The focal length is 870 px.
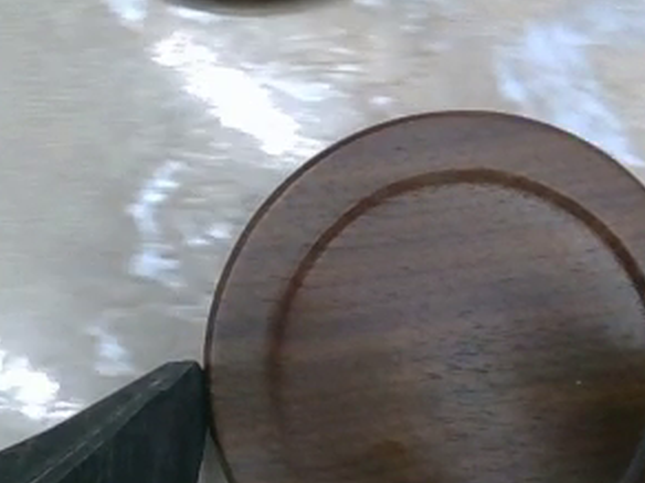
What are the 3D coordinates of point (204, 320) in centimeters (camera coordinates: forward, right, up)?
(16.1, -2.1, -1.4)

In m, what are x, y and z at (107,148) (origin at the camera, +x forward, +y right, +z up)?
(0.165, -0.038, 0.017)

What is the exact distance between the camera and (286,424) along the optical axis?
0.146 metres

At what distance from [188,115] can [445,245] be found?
5.3 cm

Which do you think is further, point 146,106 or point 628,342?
point 146,106

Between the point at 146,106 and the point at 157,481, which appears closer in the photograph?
the point at 157,481

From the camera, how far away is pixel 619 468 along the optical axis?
0.141m

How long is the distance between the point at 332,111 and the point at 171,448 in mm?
67

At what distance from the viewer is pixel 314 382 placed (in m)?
0.147

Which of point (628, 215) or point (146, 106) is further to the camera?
point (146, 106)

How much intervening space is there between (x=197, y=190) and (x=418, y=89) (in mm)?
44

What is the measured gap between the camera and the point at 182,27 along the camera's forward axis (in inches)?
6.50

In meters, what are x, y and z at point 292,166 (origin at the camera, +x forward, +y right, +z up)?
(0.162, -0.005, 0.014)

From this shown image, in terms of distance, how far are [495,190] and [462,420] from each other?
40mm

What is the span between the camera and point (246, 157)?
0.162m

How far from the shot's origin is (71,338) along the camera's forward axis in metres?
0.163

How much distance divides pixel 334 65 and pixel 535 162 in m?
0.042

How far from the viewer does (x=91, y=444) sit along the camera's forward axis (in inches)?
4.25

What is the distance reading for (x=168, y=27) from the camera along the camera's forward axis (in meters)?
0.165

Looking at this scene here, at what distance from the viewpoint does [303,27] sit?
163mm

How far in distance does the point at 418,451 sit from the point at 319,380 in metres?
0.021
